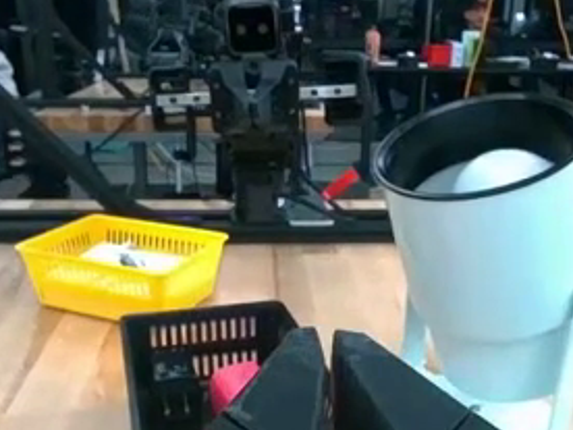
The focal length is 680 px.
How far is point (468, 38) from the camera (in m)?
3.410
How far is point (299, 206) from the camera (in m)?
0.790
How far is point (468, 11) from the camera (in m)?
3.777
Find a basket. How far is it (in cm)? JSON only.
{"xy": [82, 285], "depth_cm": 56.1}
